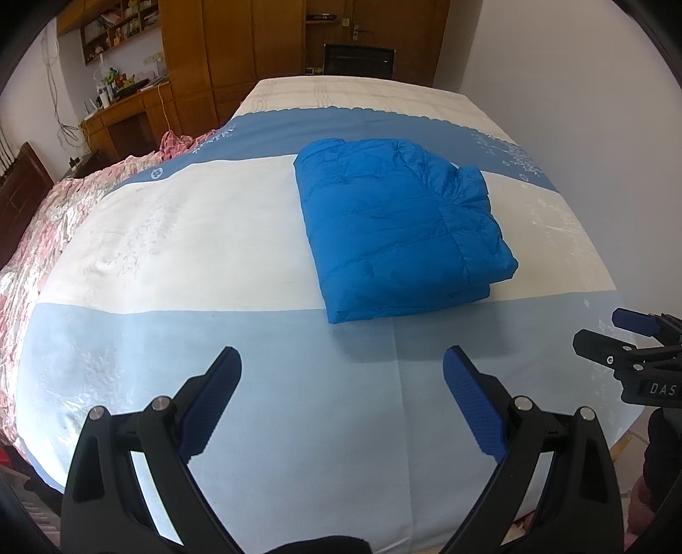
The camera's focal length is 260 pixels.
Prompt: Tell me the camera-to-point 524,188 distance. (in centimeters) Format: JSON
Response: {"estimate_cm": 50.1}

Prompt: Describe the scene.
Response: A folded blue puffy garment lies on a table covered with a blue and white striped cloth. Black gripper jaws with dark blue pads are in the foreground, and part of another gripper is visible at the right. Behind are wooden cabinets, a dark chair and a desk, with pink and white patterned fabric to the left.

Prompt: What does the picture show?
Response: A gripper's view of a folded blue padded garment on a cloth-covered surface in a room with wooden furniture.

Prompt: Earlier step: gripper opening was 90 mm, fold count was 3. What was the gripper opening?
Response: 90 mm

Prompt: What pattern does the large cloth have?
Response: Wide blue and white stripes

